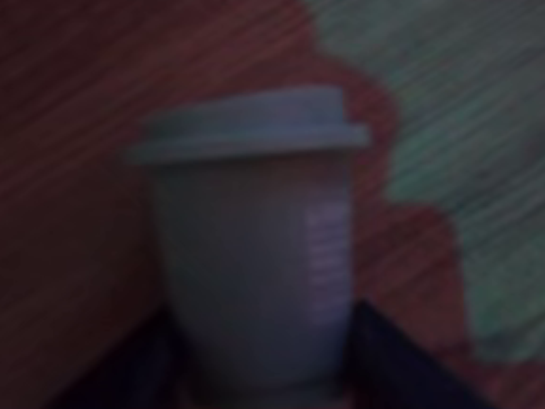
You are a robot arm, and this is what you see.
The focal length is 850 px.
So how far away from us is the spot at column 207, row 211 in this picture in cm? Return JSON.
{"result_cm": 10.8}
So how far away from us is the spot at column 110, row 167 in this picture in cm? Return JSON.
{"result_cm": 15.0}
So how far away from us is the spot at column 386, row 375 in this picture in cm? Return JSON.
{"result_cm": 10.4}
